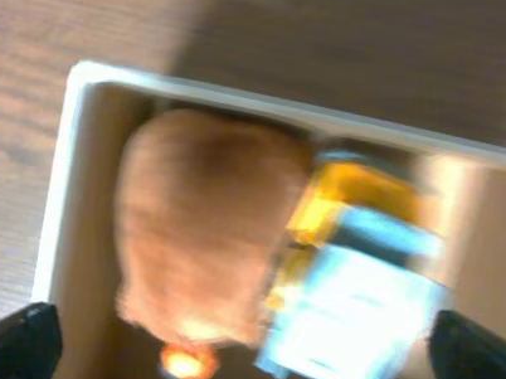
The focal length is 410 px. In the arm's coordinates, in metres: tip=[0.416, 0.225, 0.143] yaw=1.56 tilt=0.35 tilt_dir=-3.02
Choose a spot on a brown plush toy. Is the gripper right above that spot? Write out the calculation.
Brown plush toy: at (207, 236)
Where the gripper would land: (249, 261)
Error right in the image ≈ -0.016 m
Error up in the image ≈ 0.012 m
Image right, in the arm's axes = (cos(yaw), sin(yaw)) = (cos(1.56), sin(1.56)) = (0.011, 1.000)
Image up, in the arm's axes = (-sin(yaw), cos(yaw)) = (-1.000, 0.011)
Move = error right * image right + error up * image up = -0.016 * (0.011, 1.000) + 0.012 * (-1.000, 0.011) = (-0.012, -0.016) m
Target = tip + move = (0.416, 0.225) + (-0.012, -0.016) = (0.404, 0.209) m
Length of the move = sqrt((-0.012)^2 + (-0.016)^2) = 0.02000 m
Lined up (within 0.02 m)? 0.02000 >= 0.02, so no
